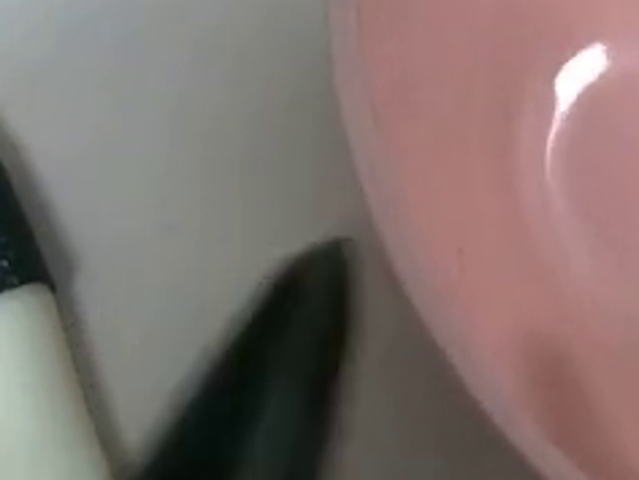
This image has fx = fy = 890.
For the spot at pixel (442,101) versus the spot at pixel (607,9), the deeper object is the spot at pixel (607,9).
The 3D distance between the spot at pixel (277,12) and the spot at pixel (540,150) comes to 6.7 centimeters.
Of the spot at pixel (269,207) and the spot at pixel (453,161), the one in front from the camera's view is the spot at pixel (453,161).
